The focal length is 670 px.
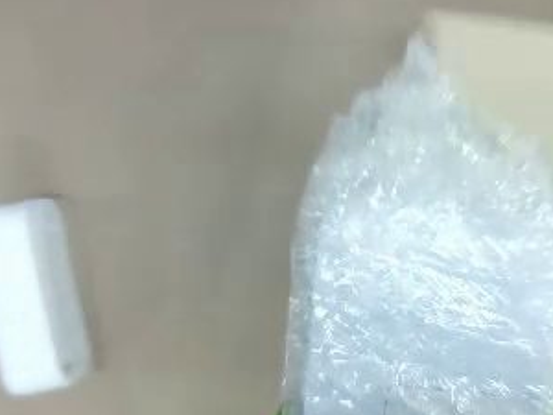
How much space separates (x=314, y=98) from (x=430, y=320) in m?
0.40

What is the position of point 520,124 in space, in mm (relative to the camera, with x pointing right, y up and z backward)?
(140, 49, -367)

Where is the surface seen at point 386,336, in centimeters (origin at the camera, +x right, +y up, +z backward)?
(1.9, -2.2, -11.3)

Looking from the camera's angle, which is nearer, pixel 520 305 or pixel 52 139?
pixel 520 305

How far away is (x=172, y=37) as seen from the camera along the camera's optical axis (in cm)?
50.4

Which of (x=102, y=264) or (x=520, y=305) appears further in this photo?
(x=102, y=264)

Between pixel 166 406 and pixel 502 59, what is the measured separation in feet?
1.16

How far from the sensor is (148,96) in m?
0.51

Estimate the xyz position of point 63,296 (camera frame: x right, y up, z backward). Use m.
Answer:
(-0.160, -0.064, -0.480)

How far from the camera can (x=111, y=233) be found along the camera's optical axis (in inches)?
20.03

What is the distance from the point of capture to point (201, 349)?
0.50 meters

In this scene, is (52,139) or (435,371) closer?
(435,371)

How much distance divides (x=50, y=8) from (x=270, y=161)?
22.3 cm

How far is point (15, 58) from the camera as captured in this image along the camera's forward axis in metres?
0.52

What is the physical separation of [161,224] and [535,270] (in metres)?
0.42

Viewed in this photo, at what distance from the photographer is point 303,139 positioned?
495mm

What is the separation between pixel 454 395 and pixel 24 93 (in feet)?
1.59

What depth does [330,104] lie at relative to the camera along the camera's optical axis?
49.3cm

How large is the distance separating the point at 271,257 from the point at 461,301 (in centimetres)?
38.9

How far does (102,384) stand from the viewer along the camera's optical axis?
1.675ft

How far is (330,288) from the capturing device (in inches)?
4.50
